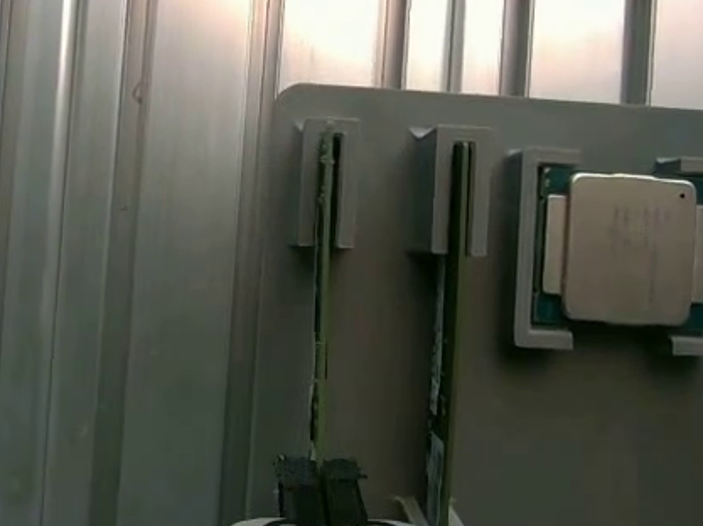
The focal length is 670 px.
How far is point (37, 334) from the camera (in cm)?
20.5
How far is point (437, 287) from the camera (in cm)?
19.7
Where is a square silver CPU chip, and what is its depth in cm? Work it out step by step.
Location: (629, 250)
Opposite edges: (626, 324), (632, 176)
Span in the image = sqrt((632 - 626)^2 + (324 - 176)^2) = 148 px
Actual span ≈ 4.3 cm
Depth = focal length * actual span / span in the image = 670 * 4.3 / 148 = 19.5 cm
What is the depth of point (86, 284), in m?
0.206
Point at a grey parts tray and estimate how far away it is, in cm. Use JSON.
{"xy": [614, 444], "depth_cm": 20.3}
